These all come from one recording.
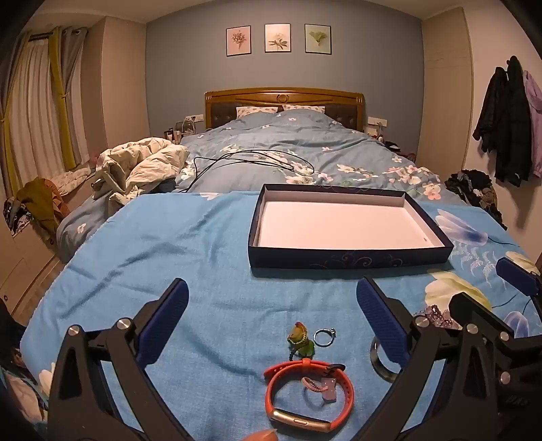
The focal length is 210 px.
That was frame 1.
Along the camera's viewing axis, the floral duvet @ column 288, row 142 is 1120 mm out.
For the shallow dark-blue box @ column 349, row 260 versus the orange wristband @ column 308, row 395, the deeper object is the shallow dark-blue box.
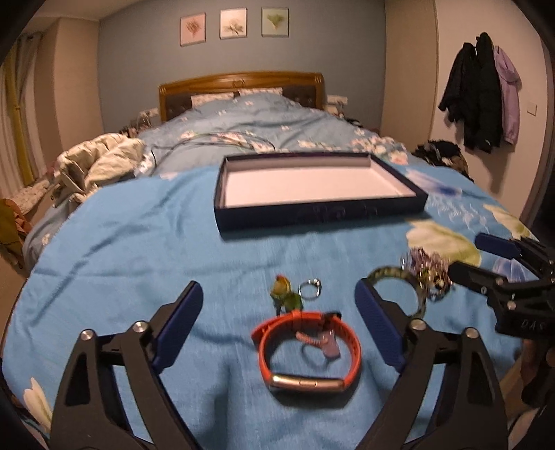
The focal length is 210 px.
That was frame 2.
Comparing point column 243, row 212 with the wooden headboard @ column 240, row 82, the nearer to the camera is point column 243, row 212.
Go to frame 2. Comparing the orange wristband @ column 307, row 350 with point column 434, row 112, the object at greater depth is point column 434, row 112.
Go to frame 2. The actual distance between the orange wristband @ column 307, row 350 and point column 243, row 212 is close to 152 mm.
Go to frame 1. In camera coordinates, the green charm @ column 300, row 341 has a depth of 154 mm.
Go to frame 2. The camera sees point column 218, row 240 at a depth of 226 mm.
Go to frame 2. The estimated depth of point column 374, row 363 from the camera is 116 mm.
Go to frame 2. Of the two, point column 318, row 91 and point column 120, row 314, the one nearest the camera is point column 120, row 314.
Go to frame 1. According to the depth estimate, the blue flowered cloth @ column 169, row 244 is 274 mm from the camera.
